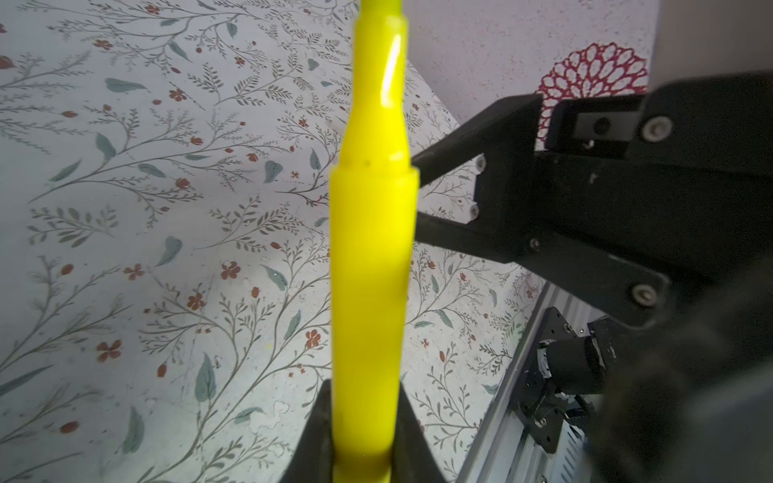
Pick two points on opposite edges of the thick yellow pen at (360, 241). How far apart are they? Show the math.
True size ≈ 1.5 cm
Edge pixels: (330, 241), (412, 241)
Apparent size = 412 - 330 = 82 px
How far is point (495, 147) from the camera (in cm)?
11.3
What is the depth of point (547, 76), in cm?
50.5
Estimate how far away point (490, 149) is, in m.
0.116
